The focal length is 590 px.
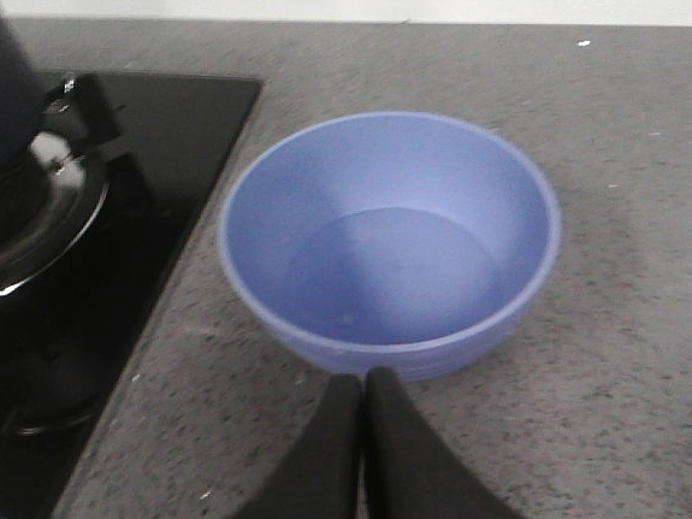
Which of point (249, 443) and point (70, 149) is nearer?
point (249, 443)

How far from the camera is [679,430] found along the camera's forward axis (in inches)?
10.20

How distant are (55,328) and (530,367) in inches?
9.80

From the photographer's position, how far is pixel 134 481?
0.268 metres

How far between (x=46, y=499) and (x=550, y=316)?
251 mm

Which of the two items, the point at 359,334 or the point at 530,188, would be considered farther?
the point at 359,334

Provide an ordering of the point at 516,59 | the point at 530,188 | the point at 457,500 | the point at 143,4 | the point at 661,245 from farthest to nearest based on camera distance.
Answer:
the point at 143,4 > the point at 516,59 > the point at 661,245 > the point at 530,188 > the point at 457,500

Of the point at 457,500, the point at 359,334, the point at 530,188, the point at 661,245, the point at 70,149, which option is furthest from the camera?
the point at 70,149

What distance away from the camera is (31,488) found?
266 mm

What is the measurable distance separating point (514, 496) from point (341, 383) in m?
0.176

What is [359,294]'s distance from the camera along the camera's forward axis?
314mm

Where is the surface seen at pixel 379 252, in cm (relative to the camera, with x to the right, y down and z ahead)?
(1.9, -0.4, 33.0)

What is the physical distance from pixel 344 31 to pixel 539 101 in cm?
18.9

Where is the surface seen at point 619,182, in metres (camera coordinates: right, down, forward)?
(0.171, -0.048, 0.364)

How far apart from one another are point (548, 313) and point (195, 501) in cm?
19.2

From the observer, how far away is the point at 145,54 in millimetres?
518

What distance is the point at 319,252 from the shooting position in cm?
32.9

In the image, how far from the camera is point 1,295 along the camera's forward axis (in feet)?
1.102

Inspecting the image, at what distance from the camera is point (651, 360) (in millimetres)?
282

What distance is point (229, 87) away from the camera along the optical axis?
0.466 metres

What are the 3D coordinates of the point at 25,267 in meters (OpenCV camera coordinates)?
(-0.183, 0.005, 0.347)

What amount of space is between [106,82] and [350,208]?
0.265m

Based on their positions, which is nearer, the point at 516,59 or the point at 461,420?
the point at 461,420
